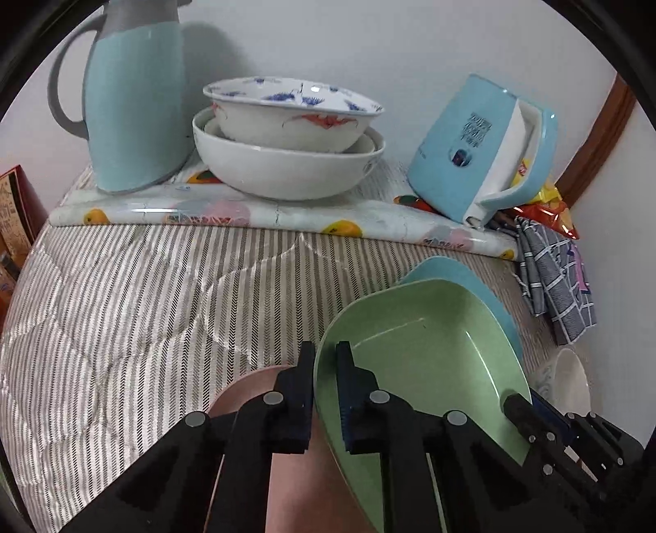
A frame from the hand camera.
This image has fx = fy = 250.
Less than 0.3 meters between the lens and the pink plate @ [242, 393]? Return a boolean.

True

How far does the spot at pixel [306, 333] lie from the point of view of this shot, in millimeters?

The depth is 178 millimeters.

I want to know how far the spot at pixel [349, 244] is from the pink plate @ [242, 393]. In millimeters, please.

Around 162 millimeters, point to point.

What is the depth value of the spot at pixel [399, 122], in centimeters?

I'd estimate 31.9 centimeters.

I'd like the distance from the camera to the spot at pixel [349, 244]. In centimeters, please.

Somewhere near 23.3 centimeters.

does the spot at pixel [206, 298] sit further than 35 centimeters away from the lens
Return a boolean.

False

